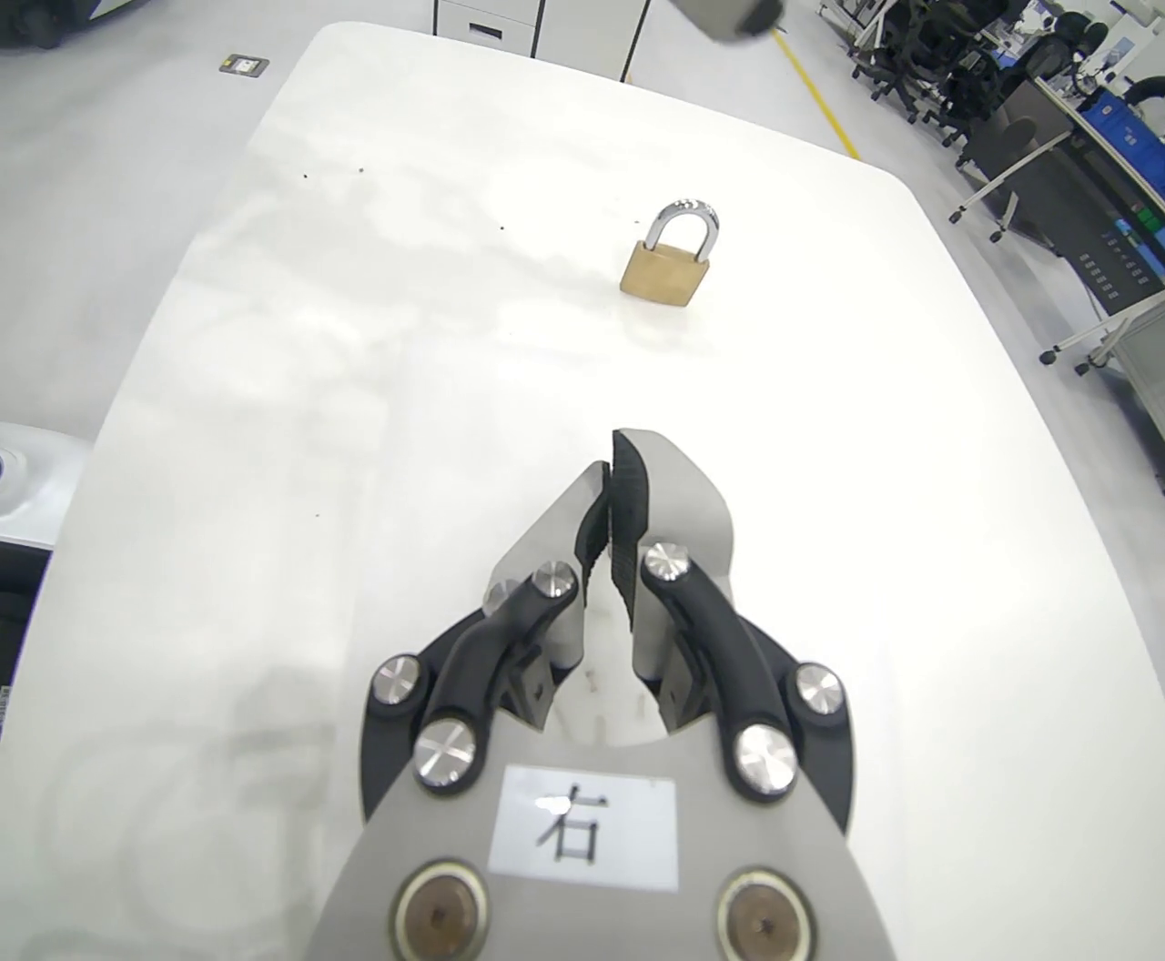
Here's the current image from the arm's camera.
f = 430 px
Input: Can the hand, opened 30 millimetres, get around the brass padlock? True or false?
Output: False.
Input: Longest side of the brass padlock — how long, in mm?
Output: around 60 millimetres
Input: Give me the range from the camera to the brass padlock. [mm]
Output: It's 254 millimetres away.
